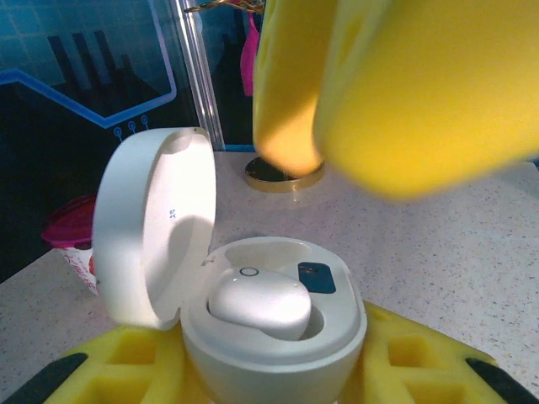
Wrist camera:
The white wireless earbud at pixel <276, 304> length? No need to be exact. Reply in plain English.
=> Probably 0.02 metres.
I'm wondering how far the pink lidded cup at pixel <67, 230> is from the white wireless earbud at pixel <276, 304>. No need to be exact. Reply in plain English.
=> 0.37 metres or so.
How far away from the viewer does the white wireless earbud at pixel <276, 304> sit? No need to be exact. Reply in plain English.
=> Its depth is about 0.06 metres.
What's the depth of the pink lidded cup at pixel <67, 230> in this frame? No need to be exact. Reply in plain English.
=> About 0.36 metres.
